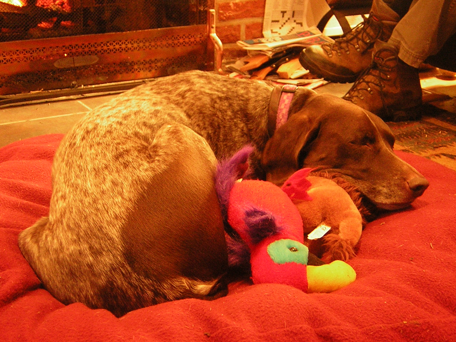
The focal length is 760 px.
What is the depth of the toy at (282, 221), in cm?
109.0
